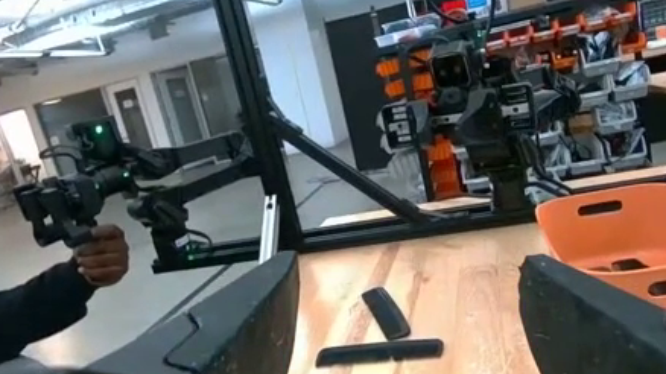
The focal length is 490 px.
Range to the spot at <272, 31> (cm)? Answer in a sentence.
From the viewpoint of this photo, the spot at <272, 31> is 474.7 centimeters away.
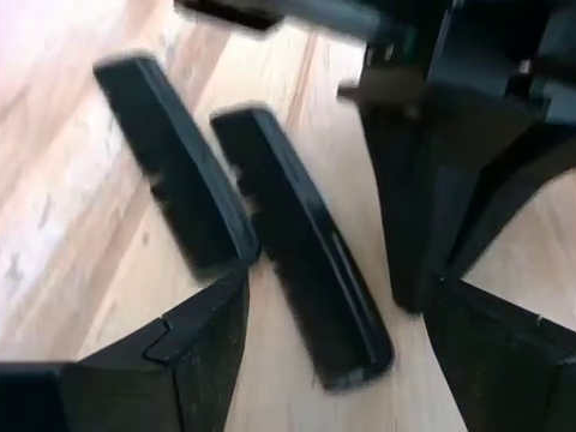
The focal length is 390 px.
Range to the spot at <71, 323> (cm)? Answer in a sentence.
From the viewpoint of this photo, the spot at <71, 323> is 11.5 centimeters away.
